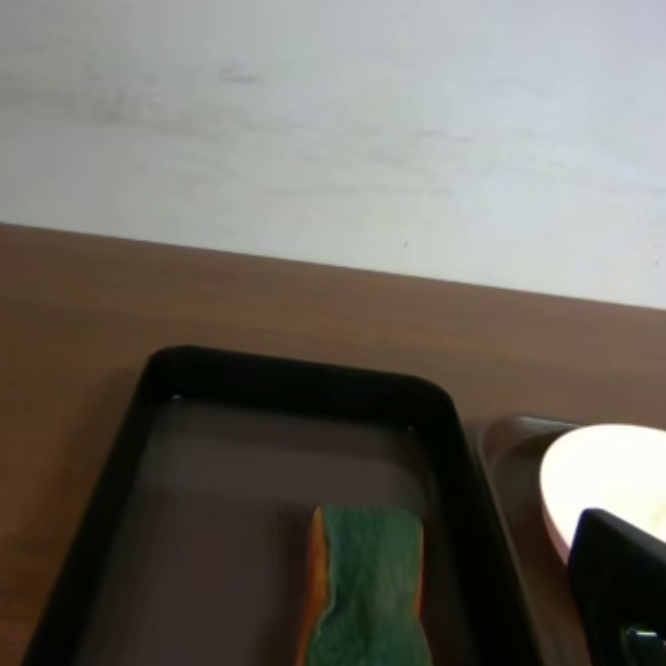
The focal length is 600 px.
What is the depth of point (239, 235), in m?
0.62
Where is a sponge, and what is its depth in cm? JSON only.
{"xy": [361, 622], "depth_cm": 24.1}
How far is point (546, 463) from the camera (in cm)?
35.1
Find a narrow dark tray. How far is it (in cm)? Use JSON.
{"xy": [513, 441], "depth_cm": 40.4}
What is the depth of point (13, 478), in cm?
32.1
